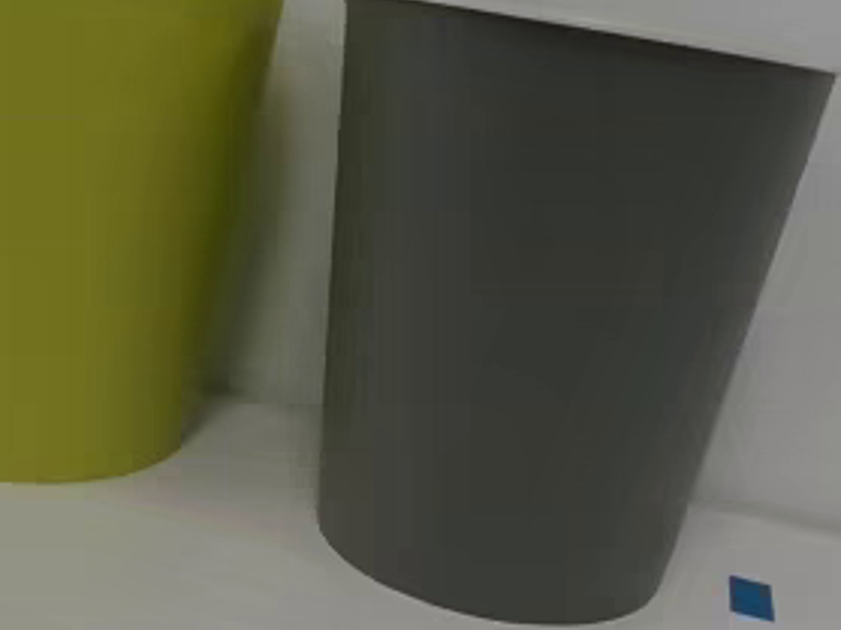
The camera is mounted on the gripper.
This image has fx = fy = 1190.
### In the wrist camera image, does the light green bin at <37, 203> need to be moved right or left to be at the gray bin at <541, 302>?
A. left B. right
B

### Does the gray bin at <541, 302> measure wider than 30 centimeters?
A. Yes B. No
B

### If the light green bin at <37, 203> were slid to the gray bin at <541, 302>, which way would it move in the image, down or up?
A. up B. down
B

